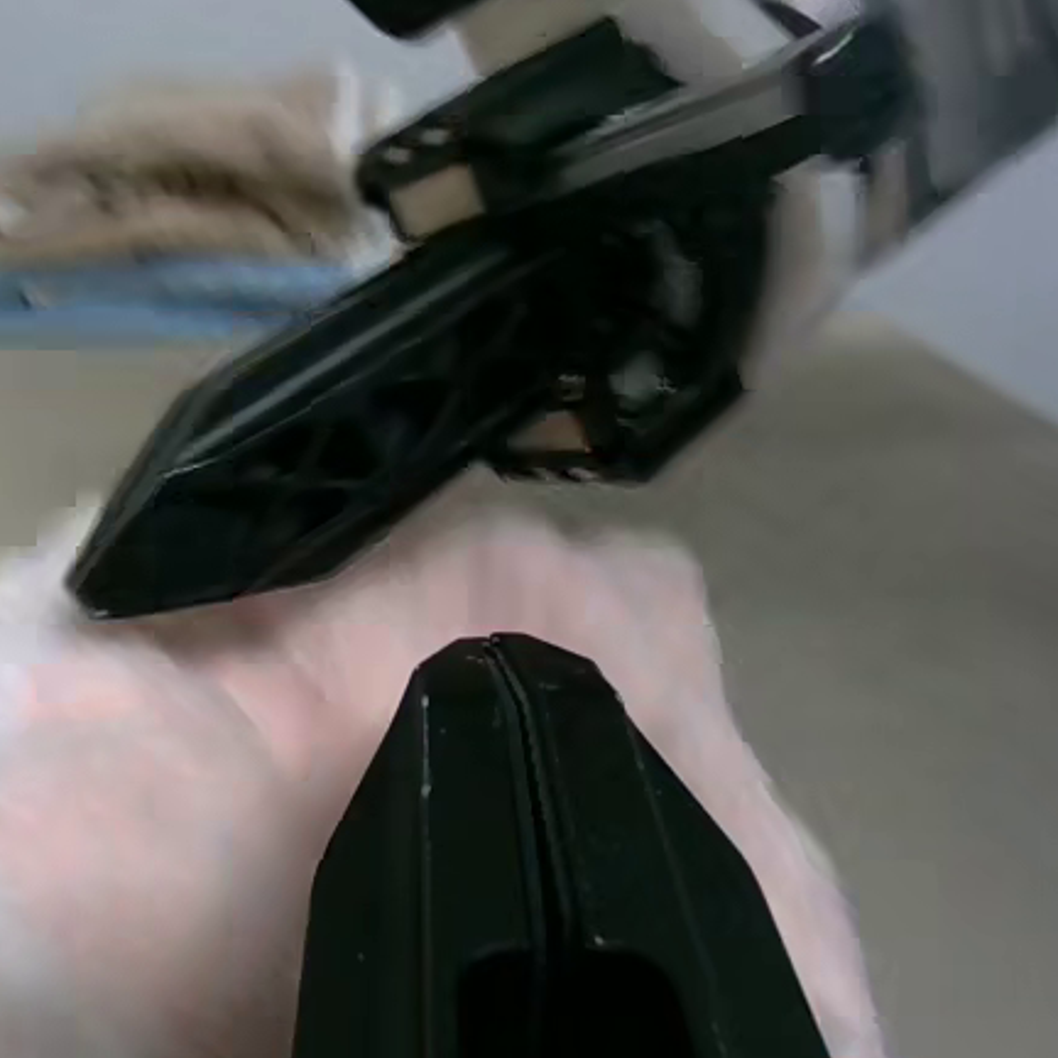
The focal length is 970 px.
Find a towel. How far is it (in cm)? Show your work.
Location: (131, 302)
Opposite edges: (152, 261), (156, 339)
Apparent size = sqrt((156 - 152)**2 + (339 - 261)**2) = 78 px
Real size ~ 2.8 cm
Depth = focal length * real size / apparent size = 970 * 2.8 / 78 = 34.8 cm
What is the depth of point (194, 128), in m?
0.320
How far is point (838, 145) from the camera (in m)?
0.118
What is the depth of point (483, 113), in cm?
12.5
